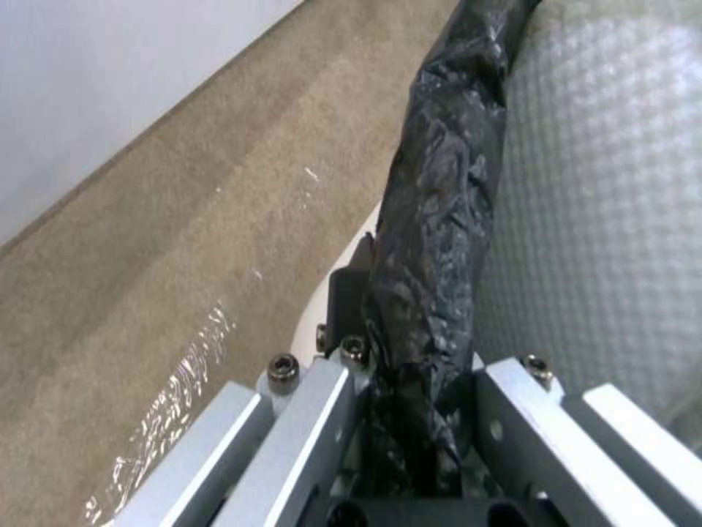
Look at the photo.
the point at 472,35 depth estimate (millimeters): 106
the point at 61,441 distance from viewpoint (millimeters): 395
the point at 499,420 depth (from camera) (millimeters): 82
